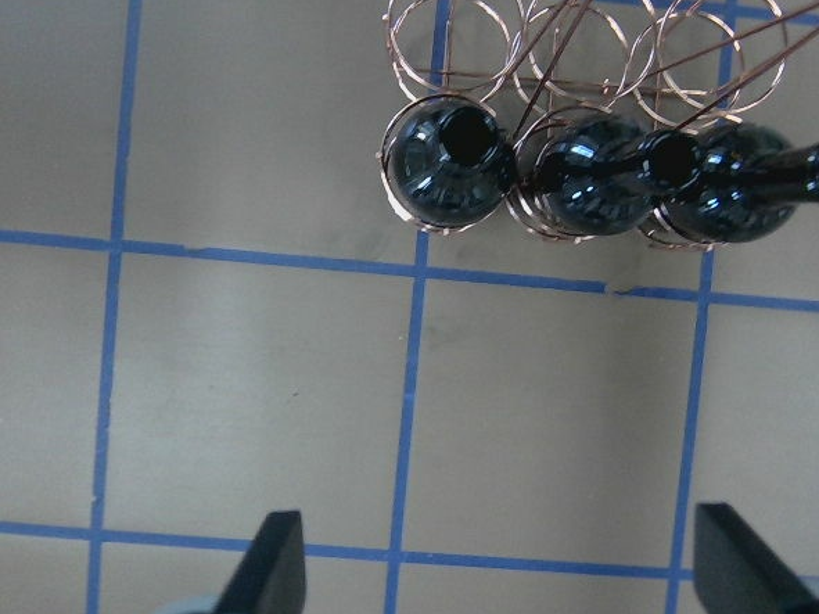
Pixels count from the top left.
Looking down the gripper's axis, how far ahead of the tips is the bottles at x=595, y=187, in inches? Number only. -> 7.4
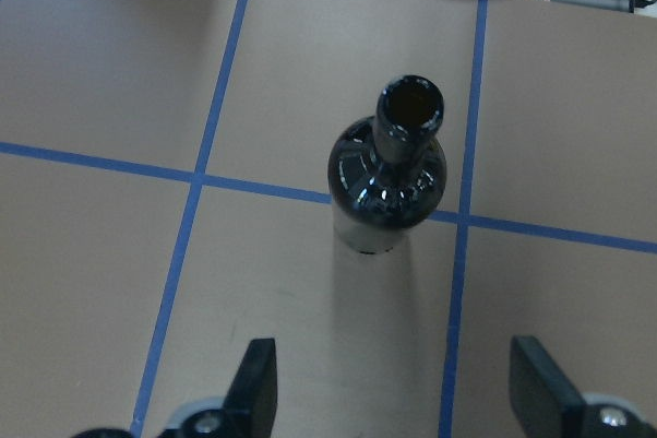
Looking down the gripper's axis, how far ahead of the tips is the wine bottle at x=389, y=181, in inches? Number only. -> 4.4
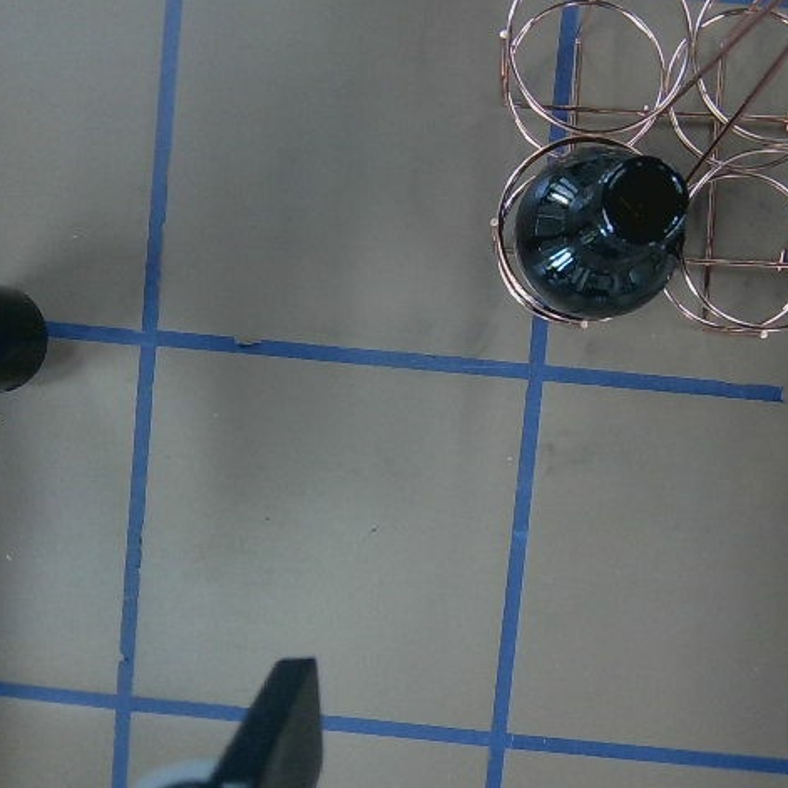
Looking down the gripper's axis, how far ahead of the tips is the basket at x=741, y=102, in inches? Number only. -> 13.0
